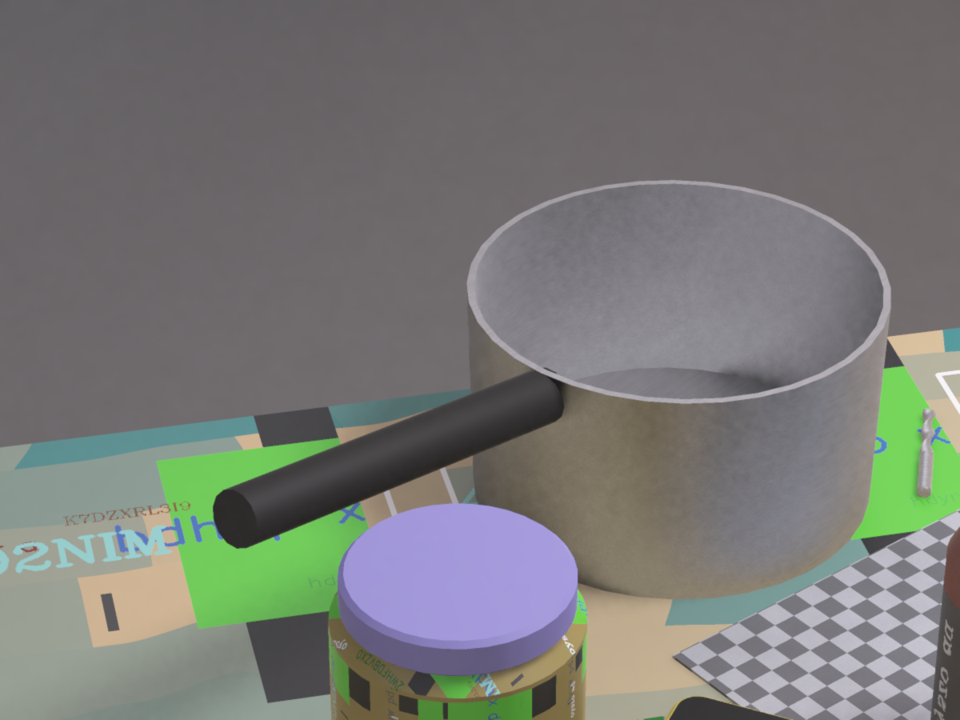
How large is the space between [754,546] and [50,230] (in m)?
1.875

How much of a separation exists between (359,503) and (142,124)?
194.5 centimetres

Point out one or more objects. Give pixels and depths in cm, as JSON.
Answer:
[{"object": "jar", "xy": [458, 620], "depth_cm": 109.8}]

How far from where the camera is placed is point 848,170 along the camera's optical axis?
3176 millimetres

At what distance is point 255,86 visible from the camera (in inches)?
130.76

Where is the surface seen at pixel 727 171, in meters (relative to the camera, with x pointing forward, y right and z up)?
(3.175, 0.240, 0.182)

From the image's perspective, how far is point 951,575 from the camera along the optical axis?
1.157 m

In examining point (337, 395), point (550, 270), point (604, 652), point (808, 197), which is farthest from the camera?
point (808, 197)

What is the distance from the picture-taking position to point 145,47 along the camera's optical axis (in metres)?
3.391

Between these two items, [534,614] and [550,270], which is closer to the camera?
[534,614]

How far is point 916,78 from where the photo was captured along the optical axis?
3.334 meters

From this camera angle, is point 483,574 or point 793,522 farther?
point 793,522

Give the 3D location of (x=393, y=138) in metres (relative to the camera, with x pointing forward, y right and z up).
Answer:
(3.229, -0.086, 0.218)

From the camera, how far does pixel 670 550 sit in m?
1.284

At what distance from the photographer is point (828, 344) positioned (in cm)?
138.2

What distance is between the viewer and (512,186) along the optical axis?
10.335ft

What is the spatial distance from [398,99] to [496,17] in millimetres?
206

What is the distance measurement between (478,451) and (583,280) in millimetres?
186
